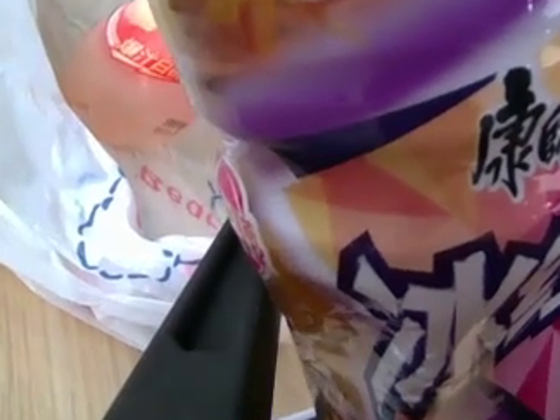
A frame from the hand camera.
Q: How far into the scene is the surface at (541,398), counting from the camera?
Options: 8.3 cm | 4.0 cm
A: 8.3 cm
Q: Which sits in front relative to the camera, the surface at (545,393) or the surface at (90,270)?
Options: the surface at (545,393) | the surface at (90,270)
A: the surface at (545,393)
Q: Along the viewing direction, how far away is the surface at (6,365)?
Options: 41.0 cm | 27.7 cm | 60.5 cm | 18.8 cm
A: 18.8 cm
Q: i need the depth for the surface at (52,137)
Options: 69.0 cm | 47.2 cm | 32.2 cm | 22.0 cm
A: 22.0 cm
